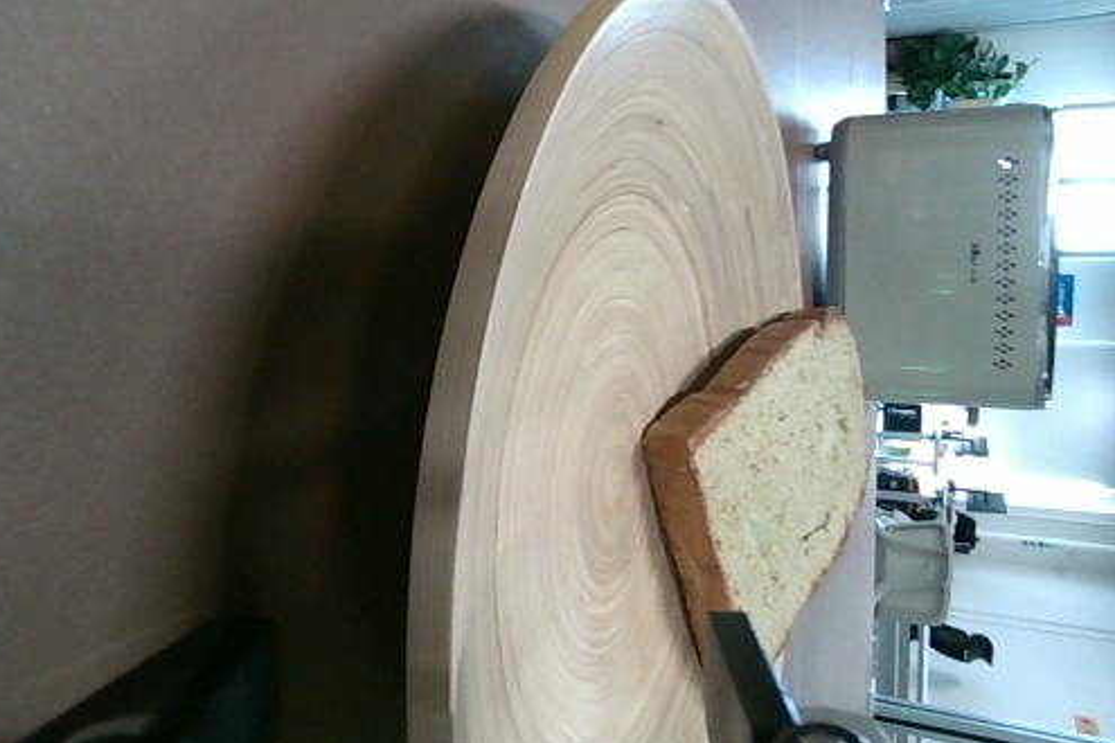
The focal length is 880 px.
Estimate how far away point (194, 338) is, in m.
0.14
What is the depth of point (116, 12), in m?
0.12
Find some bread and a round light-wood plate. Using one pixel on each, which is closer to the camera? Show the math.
Bread: pixel (757, 460), depth ~ 32.8 cm
Round light-wood plate: pixel (634, 230), depth ~ 27.2 cm
Comparison: 27.2 < 32.8
Closer to the camera: round light-wood plate
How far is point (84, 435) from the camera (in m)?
0.12
